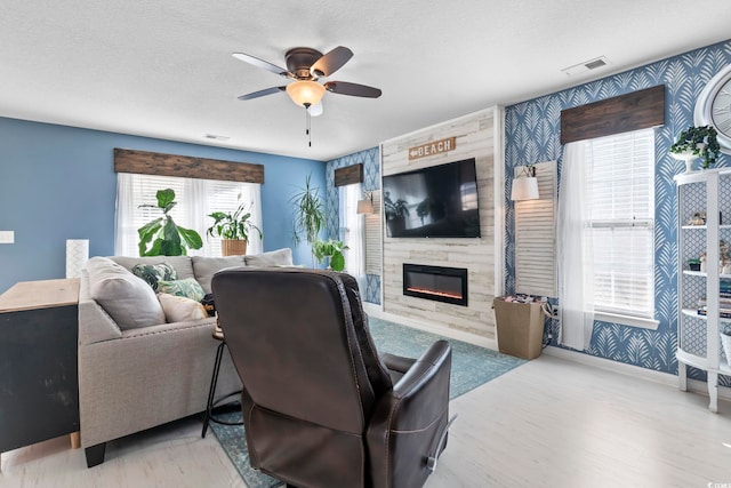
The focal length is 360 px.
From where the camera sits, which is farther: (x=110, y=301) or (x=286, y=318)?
(x=110, y=301)

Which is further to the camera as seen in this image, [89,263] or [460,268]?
[460,268]

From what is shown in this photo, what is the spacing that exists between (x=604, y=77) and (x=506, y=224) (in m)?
1.55

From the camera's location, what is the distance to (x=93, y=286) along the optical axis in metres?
2.01

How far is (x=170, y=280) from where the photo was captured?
10.5 ft

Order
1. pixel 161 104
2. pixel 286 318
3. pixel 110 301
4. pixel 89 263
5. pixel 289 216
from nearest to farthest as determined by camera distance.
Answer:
pixel 286 318
pixel 110 301
pixel 89 263
pixel 161 104
pixel 289 216

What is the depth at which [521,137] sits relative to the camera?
3701 mm

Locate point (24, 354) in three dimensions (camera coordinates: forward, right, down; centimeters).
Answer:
(180, -173, 56)

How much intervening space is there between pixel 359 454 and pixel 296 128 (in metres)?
3.93

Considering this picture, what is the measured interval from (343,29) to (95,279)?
2174 mm

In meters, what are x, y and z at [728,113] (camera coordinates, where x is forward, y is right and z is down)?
(2.47, 2.52, -0.90)

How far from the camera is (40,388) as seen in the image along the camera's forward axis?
1.84m

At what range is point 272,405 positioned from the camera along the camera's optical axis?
148 centimetres

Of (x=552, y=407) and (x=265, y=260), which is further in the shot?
(x=265, y=260)

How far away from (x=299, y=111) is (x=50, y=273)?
11.3ft

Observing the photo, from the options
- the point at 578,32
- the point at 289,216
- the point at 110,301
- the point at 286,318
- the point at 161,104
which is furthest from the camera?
the point at 289,216

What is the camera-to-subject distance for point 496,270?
3.78m

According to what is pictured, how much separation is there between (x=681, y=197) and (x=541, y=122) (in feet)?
4.51

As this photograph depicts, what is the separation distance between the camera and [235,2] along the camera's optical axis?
201 centimetres

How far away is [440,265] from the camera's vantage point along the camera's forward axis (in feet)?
14.4

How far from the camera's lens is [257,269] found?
1291 millimetres

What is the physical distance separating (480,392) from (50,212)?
497cm

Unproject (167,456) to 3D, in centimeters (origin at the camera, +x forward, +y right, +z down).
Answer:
(196, -109, 117)
